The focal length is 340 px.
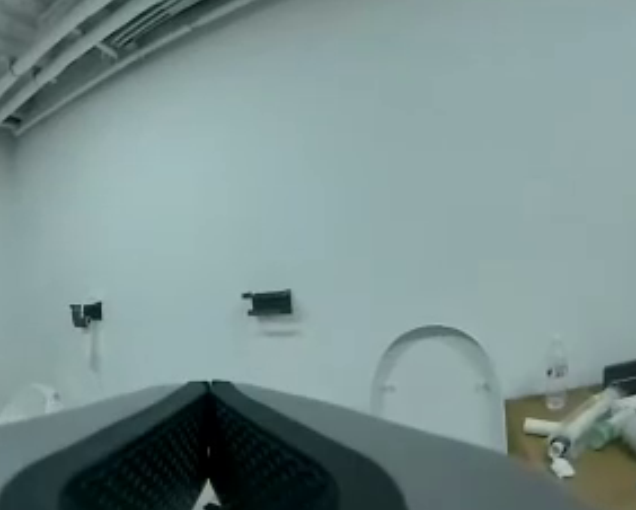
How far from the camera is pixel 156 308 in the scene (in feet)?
5.10

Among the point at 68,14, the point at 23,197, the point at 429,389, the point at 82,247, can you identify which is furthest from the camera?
the point at 23,197

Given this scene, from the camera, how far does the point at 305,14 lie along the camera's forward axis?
4.542ft

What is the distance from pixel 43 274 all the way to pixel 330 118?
7.021 ft

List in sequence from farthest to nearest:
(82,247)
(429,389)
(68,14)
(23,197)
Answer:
(23,197) → (82,247) → (68,14) → (429,389)

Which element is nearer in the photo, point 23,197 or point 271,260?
point 271,260

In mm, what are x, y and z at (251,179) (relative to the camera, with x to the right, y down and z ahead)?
(-279, -326, 1426)

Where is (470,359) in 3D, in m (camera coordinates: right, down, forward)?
(0.418, 0.282, 0.927)

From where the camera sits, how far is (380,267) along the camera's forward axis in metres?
1.26

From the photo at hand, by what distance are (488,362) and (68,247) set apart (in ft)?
7.38

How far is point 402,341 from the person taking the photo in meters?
1.01

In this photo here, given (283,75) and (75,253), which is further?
(75,253)

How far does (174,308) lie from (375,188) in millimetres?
1050

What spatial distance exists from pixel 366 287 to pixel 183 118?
47.66 inches

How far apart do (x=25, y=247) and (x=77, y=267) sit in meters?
0.76

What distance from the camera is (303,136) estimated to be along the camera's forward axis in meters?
1.37

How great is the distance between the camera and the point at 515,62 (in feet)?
3.73

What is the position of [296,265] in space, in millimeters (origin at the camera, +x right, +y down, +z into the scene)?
(-82, 41, 1352)

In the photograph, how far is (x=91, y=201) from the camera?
1747 mm

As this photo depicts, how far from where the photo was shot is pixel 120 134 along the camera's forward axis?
66.77 inches

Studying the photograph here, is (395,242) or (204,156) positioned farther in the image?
(204,156)

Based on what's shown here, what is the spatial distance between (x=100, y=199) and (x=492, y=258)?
1975 millimetres

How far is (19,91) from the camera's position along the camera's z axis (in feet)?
5.14
